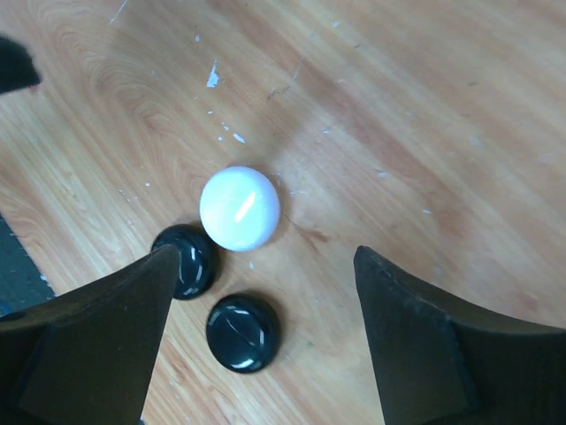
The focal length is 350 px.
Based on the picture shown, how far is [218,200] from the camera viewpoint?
0.198 m

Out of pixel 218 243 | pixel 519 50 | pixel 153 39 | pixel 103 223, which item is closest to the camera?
pixel 519 50

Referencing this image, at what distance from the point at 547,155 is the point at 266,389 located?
202mm

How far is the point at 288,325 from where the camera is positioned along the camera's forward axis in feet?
0.688

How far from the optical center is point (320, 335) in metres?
0.202

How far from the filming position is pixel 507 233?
0.163 metres

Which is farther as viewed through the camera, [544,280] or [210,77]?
[210,77]

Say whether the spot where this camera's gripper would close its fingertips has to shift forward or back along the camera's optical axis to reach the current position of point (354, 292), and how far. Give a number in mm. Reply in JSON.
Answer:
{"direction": "forward", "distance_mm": 44}

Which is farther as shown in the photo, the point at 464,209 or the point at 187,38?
the point at 187,38

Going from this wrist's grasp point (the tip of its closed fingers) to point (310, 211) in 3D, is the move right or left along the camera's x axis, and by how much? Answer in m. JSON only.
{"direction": "right", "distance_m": 0.024}

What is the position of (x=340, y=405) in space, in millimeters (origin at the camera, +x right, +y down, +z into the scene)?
(36, 115, 201)

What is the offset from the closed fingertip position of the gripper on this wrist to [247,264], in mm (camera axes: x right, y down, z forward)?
(-15, 14, 68)

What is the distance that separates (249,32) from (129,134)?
111 mm

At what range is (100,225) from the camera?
10.31 inches

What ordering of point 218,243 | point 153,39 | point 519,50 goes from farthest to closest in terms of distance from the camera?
point 153,39, point 218,243, point 519,50

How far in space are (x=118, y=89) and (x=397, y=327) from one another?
0.790 ft

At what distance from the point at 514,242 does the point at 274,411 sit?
0.171 m

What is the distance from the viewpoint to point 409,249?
180 millimetres

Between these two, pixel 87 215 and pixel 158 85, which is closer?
pixel 158 85

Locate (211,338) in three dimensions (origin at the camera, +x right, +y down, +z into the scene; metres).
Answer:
(-0.041, 0.077, 0.207)

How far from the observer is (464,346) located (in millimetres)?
63

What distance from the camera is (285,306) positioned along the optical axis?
210mm

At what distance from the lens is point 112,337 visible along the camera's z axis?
93mm

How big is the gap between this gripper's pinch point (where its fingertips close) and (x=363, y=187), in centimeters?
7.1

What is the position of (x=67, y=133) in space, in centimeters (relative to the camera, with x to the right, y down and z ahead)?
(-16.7, -6.0, 26.7)

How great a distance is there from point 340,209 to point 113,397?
137mm

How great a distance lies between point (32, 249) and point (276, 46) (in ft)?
0.875
